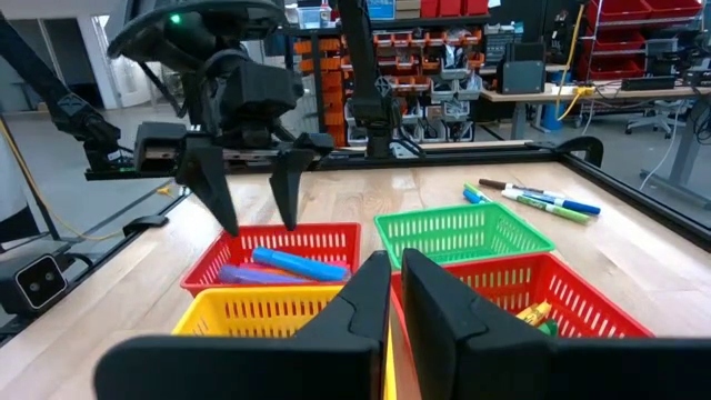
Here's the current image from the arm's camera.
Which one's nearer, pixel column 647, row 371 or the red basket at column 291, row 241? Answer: It looks like pixel column 647, row 371 is nearer.
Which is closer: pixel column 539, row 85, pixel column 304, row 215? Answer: It's pixel column 304, row 215.
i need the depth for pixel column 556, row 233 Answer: Roughly 0.466 metres.
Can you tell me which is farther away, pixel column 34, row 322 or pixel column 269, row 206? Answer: I'd go with pixel column 269, row 206.
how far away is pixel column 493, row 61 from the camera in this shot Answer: It's roughly 2.261 metres from the lens.
